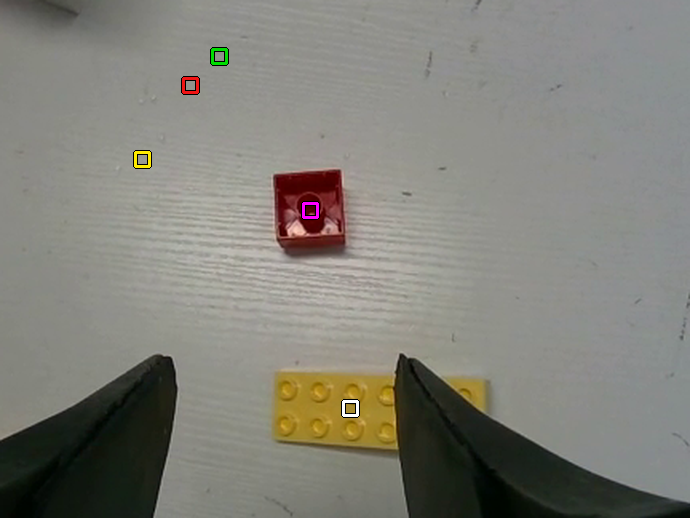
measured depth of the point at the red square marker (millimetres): 329
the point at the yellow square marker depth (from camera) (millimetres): 321
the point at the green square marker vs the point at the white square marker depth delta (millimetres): 56
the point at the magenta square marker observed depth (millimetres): 301
